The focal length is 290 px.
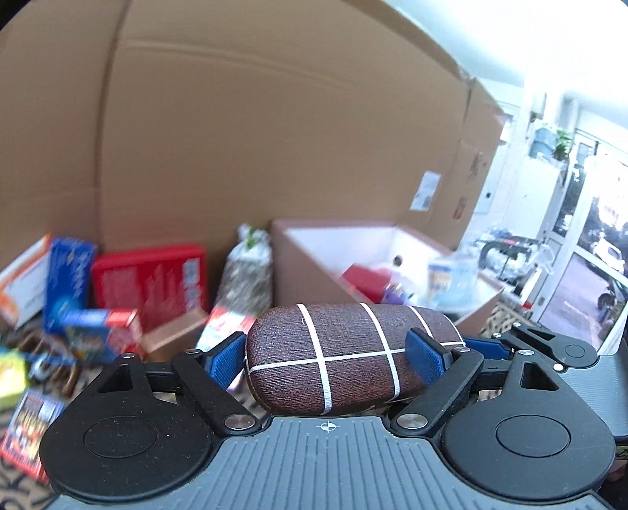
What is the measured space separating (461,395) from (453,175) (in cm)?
69.4

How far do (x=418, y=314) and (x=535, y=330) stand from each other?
12.7 centimetres

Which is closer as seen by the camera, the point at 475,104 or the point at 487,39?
the point at 475,104

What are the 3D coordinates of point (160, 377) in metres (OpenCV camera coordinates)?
(-0.053, 0.036, 0.079)

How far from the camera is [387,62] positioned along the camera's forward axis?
0.361 meters

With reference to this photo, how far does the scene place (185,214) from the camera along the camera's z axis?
1.025 feet

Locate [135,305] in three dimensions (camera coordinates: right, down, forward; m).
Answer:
(-0.208, 0.042, 0.272)

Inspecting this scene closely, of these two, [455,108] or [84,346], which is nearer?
[84,346]

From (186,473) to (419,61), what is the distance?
563mm

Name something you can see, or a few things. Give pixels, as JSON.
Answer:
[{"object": "brown glasses case", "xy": [342, 361]}]

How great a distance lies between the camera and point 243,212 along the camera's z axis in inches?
14.20

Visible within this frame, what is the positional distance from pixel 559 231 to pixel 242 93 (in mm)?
2512

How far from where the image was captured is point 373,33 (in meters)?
0.320

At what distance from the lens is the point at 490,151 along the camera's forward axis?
74.5cm

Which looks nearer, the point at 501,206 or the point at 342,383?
the point at 342,383

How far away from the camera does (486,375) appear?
3.28 inches

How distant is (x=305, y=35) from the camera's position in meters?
0.273

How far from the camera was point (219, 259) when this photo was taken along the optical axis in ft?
1.218
